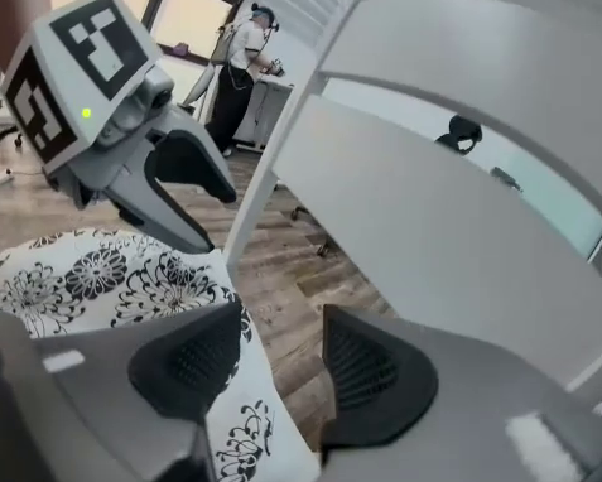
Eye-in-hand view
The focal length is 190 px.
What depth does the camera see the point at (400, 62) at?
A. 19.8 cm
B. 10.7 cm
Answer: B
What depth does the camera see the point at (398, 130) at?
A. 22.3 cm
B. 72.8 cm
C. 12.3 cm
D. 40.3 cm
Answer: C
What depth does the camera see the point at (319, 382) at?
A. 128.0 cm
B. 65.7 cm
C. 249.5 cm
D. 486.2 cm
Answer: B
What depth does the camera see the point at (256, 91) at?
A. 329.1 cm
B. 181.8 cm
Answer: B
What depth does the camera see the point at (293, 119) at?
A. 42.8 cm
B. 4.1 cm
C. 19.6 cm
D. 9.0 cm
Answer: C
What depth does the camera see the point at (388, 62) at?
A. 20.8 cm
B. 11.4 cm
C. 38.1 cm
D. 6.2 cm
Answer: B
